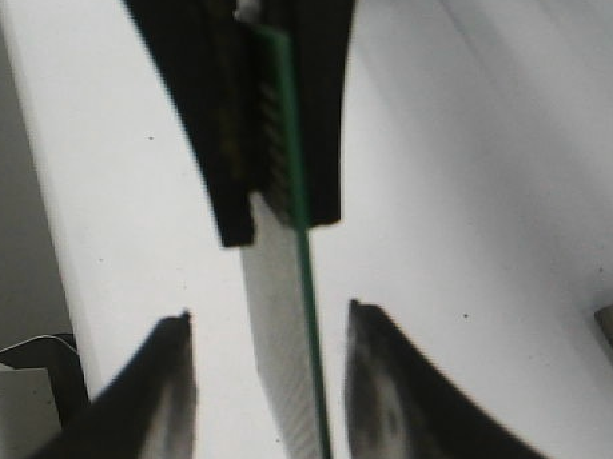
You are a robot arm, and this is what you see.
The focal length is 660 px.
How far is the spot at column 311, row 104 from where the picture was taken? 83 mm
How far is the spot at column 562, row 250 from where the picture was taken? 314 mm
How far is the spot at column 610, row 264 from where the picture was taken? 312 mm
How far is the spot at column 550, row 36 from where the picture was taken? 361 mm
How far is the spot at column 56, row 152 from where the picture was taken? 330 mm
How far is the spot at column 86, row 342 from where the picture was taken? 293 mm
